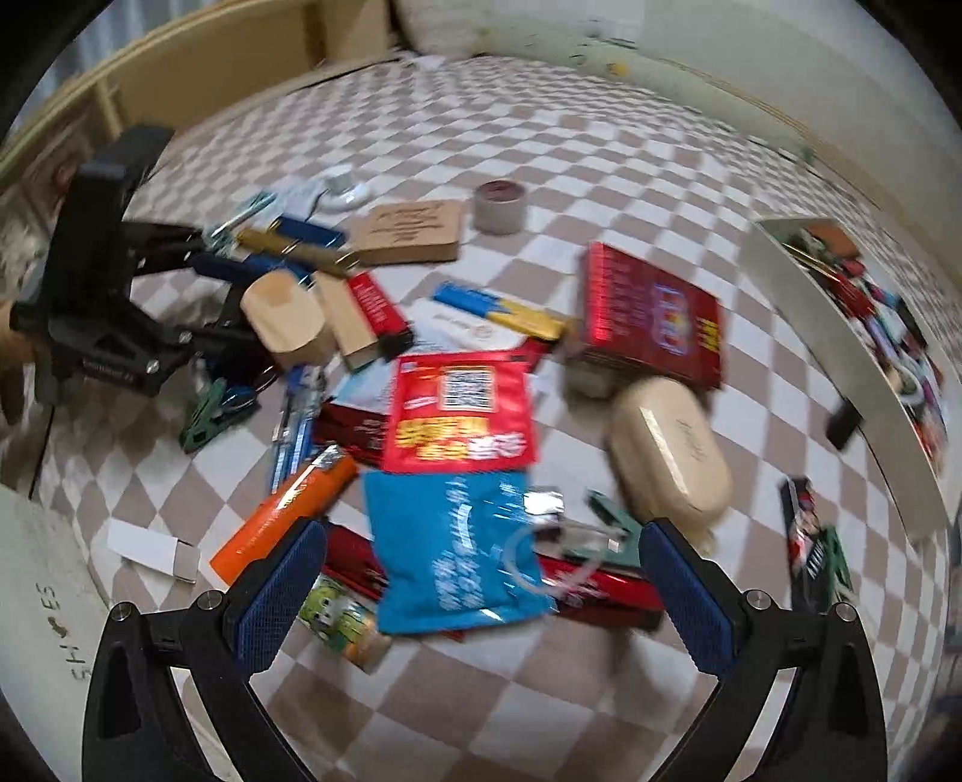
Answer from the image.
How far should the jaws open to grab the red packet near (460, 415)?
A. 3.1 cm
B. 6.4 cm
B
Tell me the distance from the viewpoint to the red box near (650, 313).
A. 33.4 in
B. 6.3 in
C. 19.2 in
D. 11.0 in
B
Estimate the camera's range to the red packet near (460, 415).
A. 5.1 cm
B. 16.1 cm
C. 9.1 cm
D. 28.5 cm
B
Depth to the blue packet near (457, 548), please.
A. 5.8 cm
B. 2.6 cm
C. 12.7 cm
C
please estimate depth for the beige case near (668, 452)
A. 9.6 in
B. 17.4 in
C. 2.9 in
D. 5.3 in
D
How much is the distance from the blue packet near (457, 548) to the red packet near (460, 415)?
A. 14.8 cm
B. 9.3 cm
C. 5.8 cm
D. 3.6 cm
C
